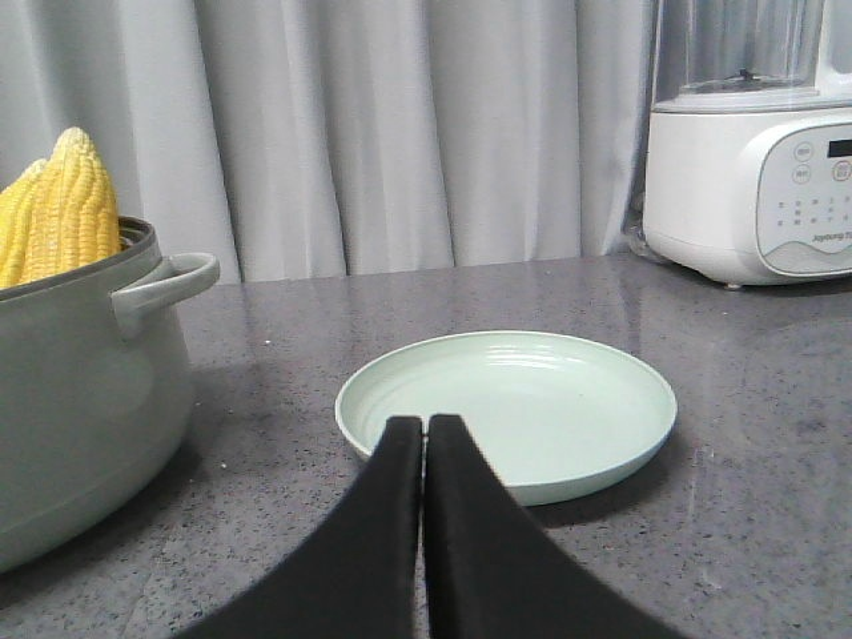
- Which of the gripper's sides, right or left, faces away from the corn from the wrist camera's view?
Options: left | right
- right
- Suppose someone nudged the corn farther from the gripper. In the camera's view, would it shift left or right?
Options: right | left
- left
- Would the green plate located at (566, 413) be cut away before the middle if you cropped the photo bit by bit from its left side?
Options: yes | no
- no
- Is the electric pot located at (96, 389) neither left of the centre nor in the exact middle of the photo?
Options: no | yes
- no
